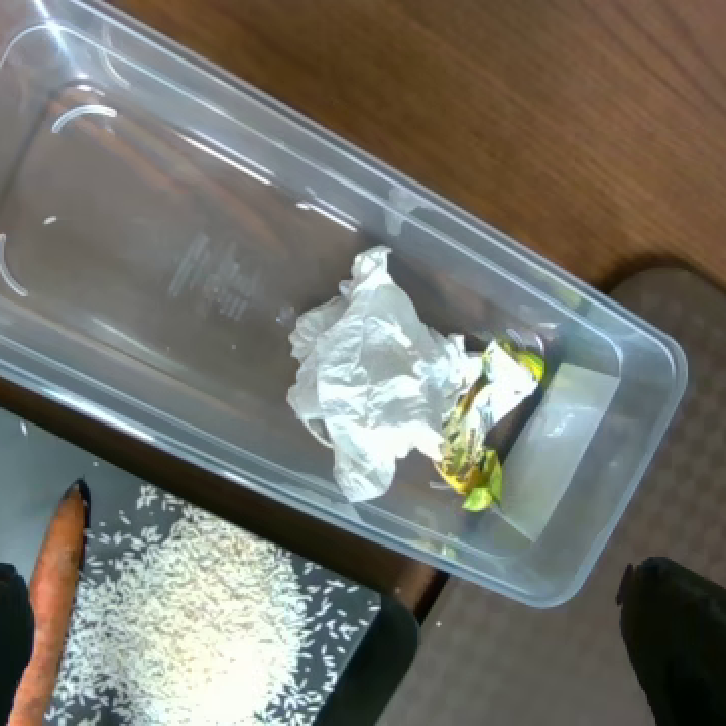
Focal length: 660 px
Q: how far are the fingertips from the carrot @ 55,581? approx 27.3 cm
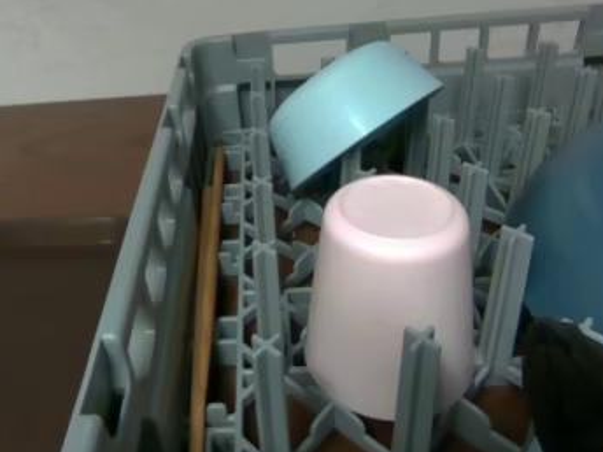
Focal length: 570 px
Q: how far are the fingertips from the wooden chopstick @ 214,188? approx 31.7 cm
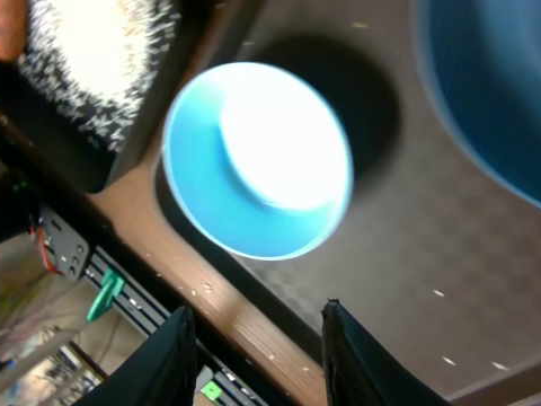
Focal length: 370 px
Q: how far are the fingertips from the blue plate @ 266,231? approx 16.1 cm
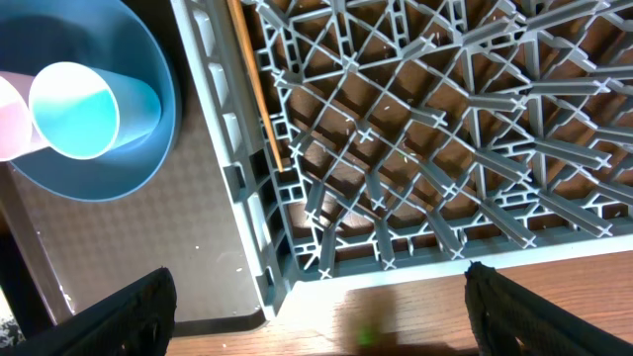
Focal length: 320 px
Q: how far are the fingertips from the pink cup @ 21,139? approx 30.9 cm
